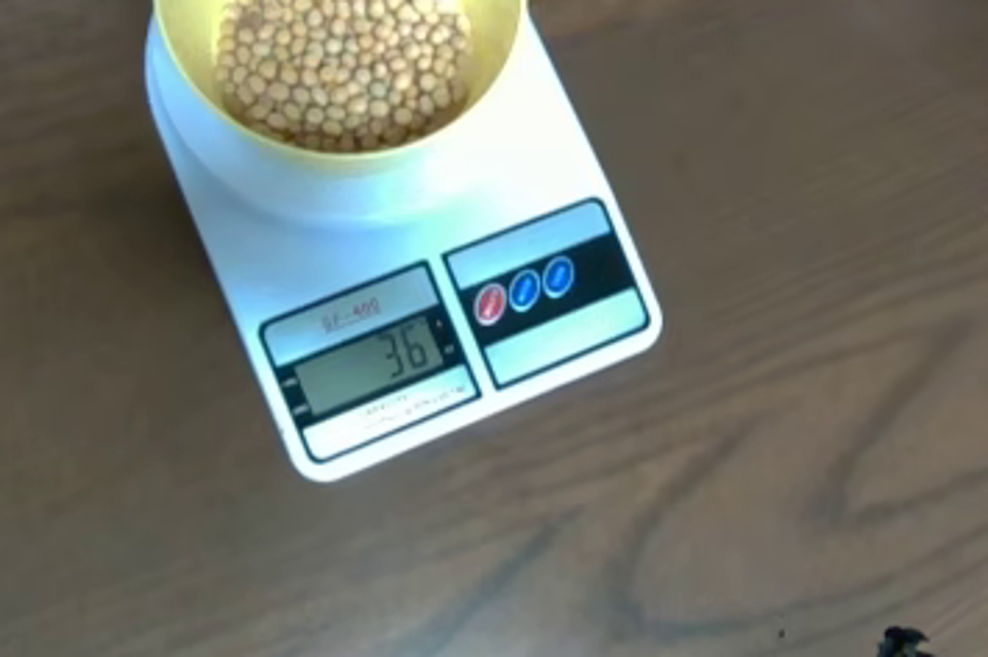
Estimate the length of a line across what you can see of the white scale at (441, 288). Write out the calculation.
Real size ≈ 14.9 cm
Edges: (212, 265), (573, 120)
Size in pixels = sqrt((573 - 212)^2 + (265 - 120)^2) = 389 px
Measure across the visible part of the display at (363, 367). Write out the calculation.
Real size ≈ 5.0 cm
Edges: (305, 391), (431, 340)
Size in pixels = sqrt((431 - 305)^2 + (391 - 340)^2) = 136 px
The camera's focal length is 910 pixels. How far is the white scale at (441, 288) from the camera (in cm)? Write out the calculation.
Distance = focal length * real size / size in pixels = 910 * 14.9 / 389 = 34.9 cm
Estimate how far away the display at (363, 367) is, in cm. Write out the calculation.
Distance = focal length * real size / size in pixels = 910 * 5.0 / 136 = 33.5 cm
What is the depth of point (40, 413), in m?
0.332
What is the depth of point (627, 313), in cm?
34.5
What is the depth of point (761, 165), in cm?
38.3
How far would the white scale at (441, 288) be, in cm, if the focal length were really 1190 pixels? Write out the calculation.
Distance = focal length * real size / size in pixels = 1190 * 14.9 / 389 = 45.6 cm
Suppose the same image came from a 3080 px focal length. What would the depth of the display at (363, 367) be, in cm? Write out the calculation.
Distance = focal length * real size / size in pixels = 3080 * 5.0 / 136 = 113.2 cm
